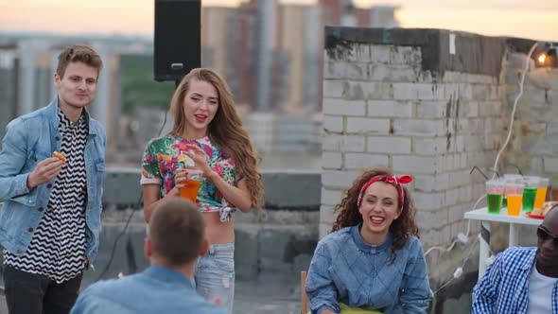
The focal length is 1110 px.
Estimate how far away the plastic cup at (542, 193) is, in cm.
617.6
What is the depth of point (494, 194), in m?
6.082
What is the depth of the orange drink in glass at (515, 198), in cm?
602.0
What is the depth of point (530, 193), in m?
6.094
